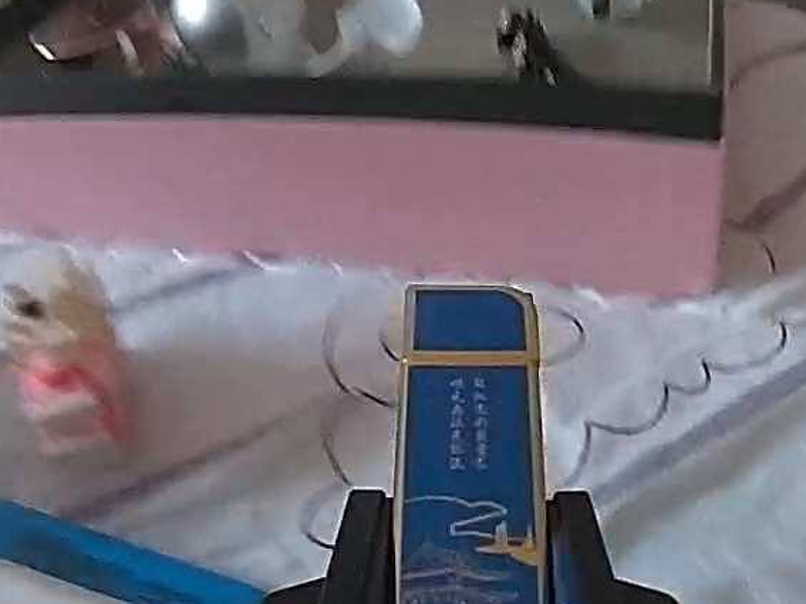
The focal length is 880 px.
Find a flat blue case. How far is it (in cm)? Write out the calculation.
Location: (469, 550)
Endpoints: (396, 557), (549, 561)
Apparent size = √((549 - 396)² + (561 - 557)²) = 153 px
Actual size ≈ 1.8 cm
Depth = focal length · actual size / apparent size = 880 · 1.8 / 153 = 10.4 cm
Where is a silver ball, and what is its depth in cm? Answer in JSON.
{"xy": [235, 6], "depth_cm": 25.9}
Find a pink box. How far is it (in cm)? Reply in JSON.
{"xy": [324, 195], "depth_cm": 23.4}
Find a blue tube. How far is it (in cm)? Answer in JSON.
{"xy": [83, 557], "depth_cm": 16.4}
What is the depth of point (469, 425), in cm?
11.7
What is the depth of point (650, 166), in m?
0.204
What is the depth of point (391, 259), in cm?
24.3
